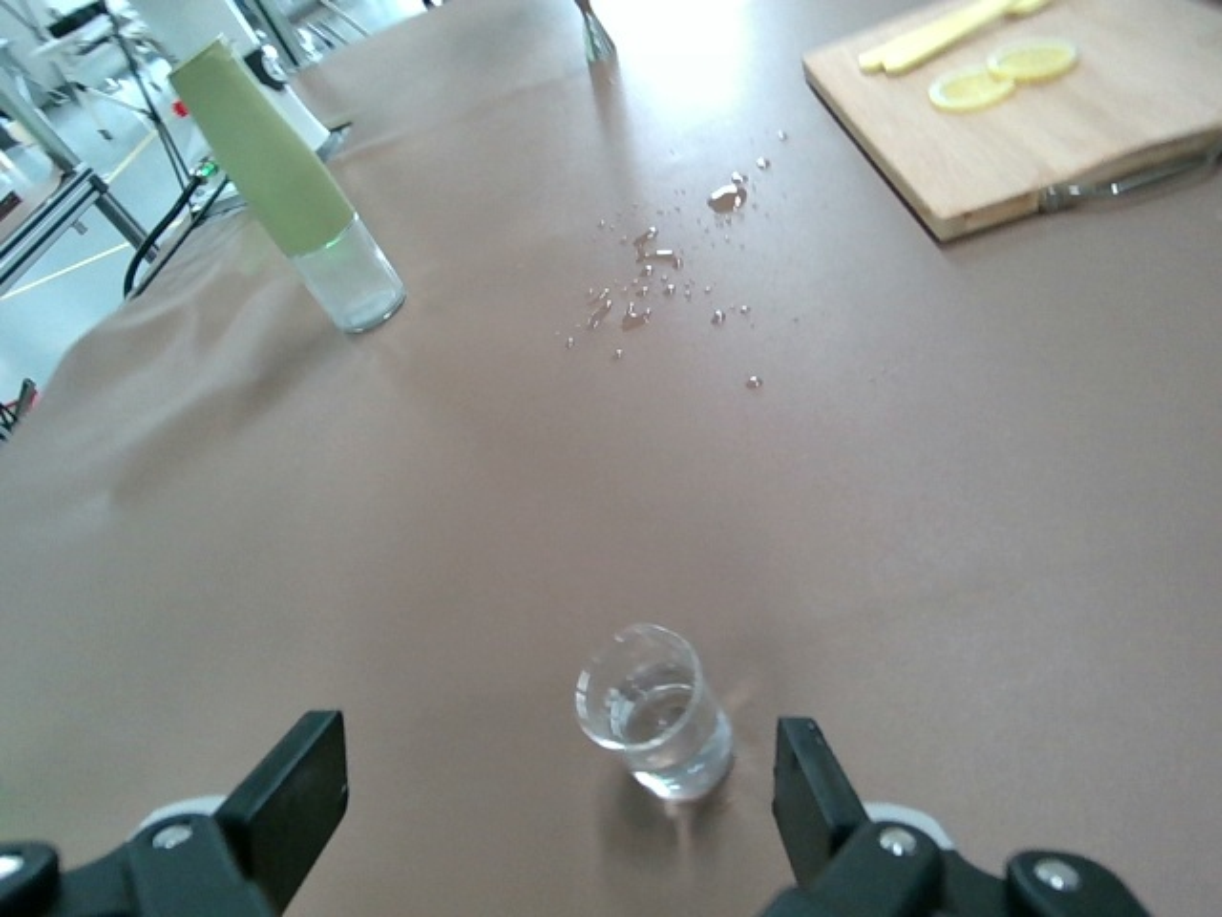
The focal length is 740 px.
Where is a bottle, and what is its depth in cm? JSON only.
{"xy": [287, 184], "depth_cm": 57.5}
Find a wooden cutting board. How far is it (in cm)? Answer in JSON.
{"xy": [1070, 132], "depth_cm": 47.1}
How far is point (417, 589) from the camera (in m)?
0.43
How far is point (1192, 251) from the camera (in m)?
0.39
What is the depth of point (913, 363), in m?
0.41
